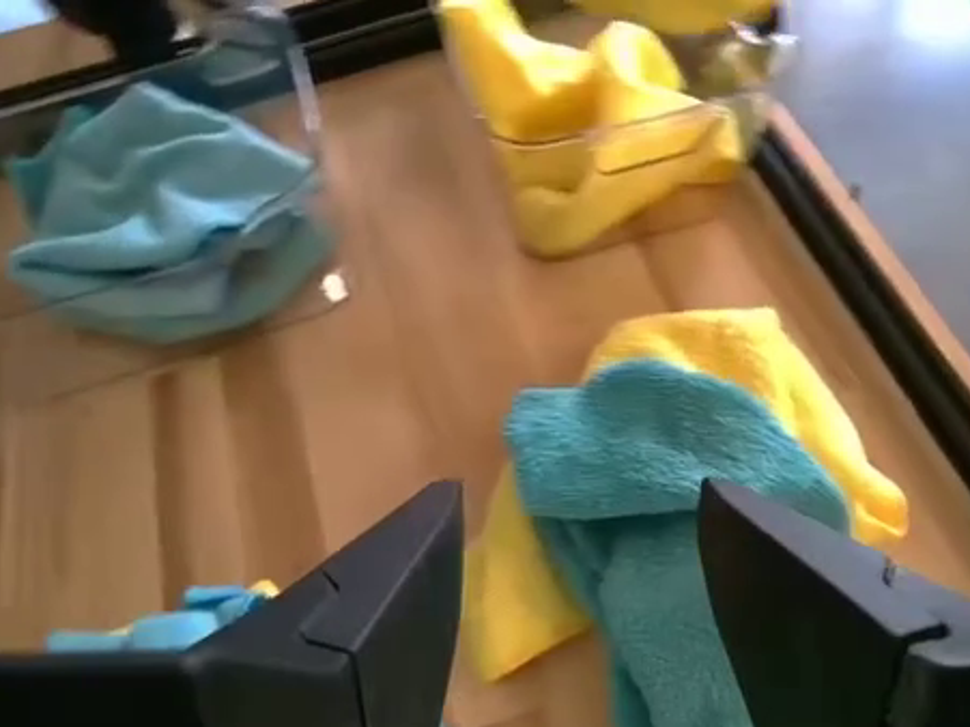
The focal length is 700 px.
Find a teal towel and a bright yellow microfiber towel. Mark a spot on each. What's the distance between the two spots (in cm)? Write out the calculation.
Teal towel: pixel (175, 246), depth ≈ 37.7 cm
Bright yellow microfiber towel: pixel (730, 343), depth ≈ 37.4 cm
Offset in the image plane ≈ 30.5 cm
Depth offset = 37.7 − 37.4 = 0.3 cm
Straight-line distance = √(offset in the image plane² + depth offset²) = √(30.5² + 0.3²) = 30.5 cm
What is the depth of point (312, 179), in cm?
43.3
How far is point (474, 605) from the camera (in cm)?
32.5
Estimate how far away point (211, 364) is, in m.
0.425
